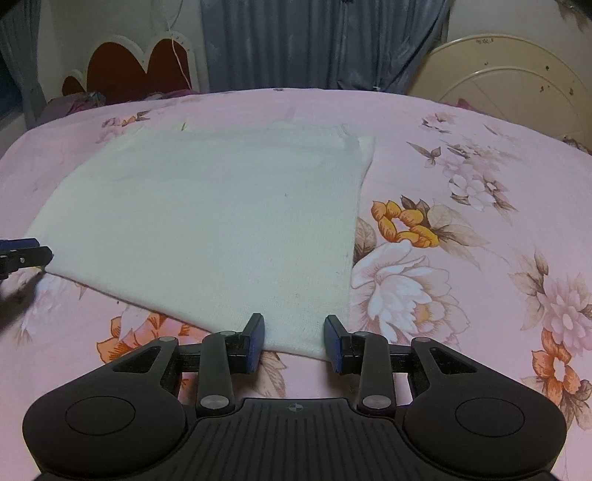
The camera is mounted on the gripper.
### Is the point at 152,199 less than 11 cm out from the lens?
no

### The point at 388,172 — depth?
27.5 cm

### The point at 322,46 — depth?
115.0 cm

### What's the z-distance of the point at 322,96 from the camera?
44.1 cm

